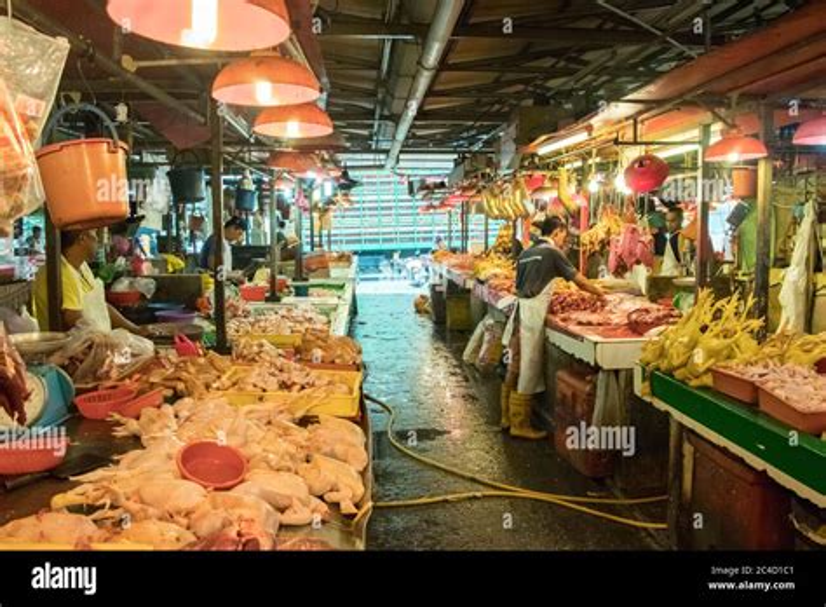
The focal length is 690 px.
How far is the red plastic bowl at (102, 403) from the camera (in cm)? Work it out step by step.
Opposite edges: (77, 410), (138, 394)
Physical size ≈ 32.9 cm
Size in the image = √((138 − 77)² + (410 − 394)²) = 63 px
Distance from the camera = focal length × physical size / size in the image = 690 × 32.9 / 63 = 360.3 cm
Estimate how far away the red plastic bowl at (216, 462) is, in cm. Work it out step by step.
Opposite edges: (177, 464), (246, 464)
Physical size ≈ 28.3 cm
Size in the image = 246 − 177 = 69 px
Distance from the camera = focal length × physical size / size in the image = 690 × 28.3 / 69 = 283.0 cm
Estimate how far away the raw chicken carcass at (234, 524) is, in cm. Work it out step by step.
Opposite edges: (189, 523), (279, 524)
Physical size ≈ 31.5 cm
Size in the image = √((279 − 189)² + (524 − 523)²) = 90 px
Distance from the camera = focal length × physical size / size in the image = 690 × 31.5 / 90 = 241.5 cm
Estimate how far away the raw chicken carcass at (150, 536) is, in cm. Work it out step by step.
Opposite edges: (118, 530), (194, 542)
Physical size ≈ 25.0 cm
Size in the image = √((194 − 118)² + (542 − 530)²) = 77 px
Distance from the camera = focal length × physical size / size in the image = 690 × 25.0 / 77 = 224.0 cm
